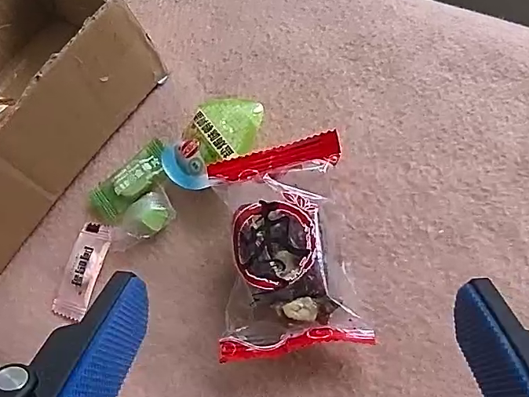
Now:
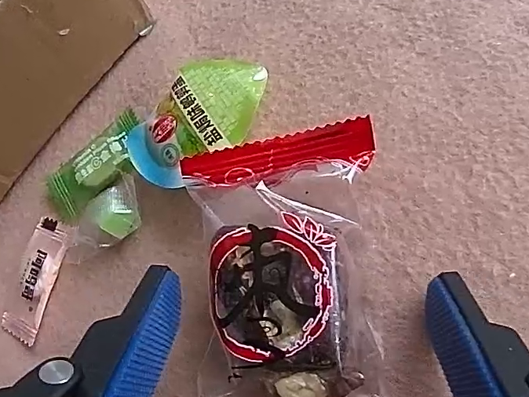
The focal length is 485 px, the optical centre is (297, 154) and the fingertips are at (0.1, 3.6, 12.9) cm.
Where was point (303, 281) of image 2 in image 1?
[298, 234]
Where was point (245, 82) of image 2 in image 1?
[247, 114]
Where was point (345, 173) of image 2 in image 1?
[321, 168]
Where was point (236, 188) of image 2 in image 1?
[247, 183]
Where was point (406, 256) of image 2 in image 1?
[366, 225]
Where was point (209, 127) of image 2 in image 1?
[224, 145]
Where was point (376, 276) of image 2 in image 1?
[346, 240]
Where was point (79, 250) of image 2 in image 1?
[123, 242]
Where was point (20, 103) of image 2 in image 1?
[68, 134]
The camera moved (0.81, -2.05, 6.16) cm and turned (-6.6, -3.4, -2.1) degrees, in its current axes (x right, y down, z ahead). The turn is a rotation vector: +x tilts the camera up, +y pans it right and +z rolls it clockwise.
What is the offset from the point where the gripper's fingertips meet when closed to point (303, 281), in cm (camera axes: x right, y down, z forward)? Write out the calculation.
In image 1: (298, 234)
Lens distortion: small
With the camera's turn undone = (298, 234) rotated by (6.6, 3.4, 2.1) degrees = (325, 178)
Disparity in y = 178 - 281 = -103 px
Pixels from centre = 178 - 154 = 24 px
Depth = (focal length * move down - pixels from centre * move ahead) / disparity = (485 * (-2.05) - 24 * 6.16) / (-103) = (-994.25 - 147.84) / (-103) = -1142.09 / (-103) = 11.1 cm
Right of the camera = (x - centre x) * depth / focal length = (303 - 297) * 11.1 / 485 = 0.1 cm
Down from the camera = (y - centre y) * depth / focal length = (281 - 154) * 11.1 / 485 = 2.9 cm
Offset = (right, down, depth) - fingertips = (0.1, 2.9, 11.1) - (0.1, 3.6, 12.9) = (0.0, -0.7, -1.8) cm
If I closed now, would that point be between the fingertips? maybe
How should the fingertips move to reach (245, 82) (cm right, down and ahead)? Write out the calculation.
In image 1: (247, 114)
Lens distortion: small
With the camera's turn undone = (247, 114) rotated by (6.6, 3.4, 2.1) degrees = (278, 56)
Disparity in x = 278 - 245 = 33 px
Pixels from centre = 278 - 297 = -19 px
Depth = (focal length * move right - pixels from centre * move ahead) / disparity = (485 * 0.81 - (-19) * 6.16) / 33 = (392.85 - (-117.04)) / 33 = 509.89 / 33 = 15.5 cm
Right of the camera = (x - centre x) * depth / focal length = (245 - 297) * 15.5 / 485 = -1.7 cm
Down from the camera = (y - centre y) * depth / focal length = (82 - 154) * 15.5 / 485 = -2.3 cm
Offset = (right, down, depth) - fingertips = (-1.7, -2.3, 15.5) - (0.1, 3.6, 12.9) = (-1.8, -5.9, 2.6) cm
If I closed now, would that point be between the fingertips? no
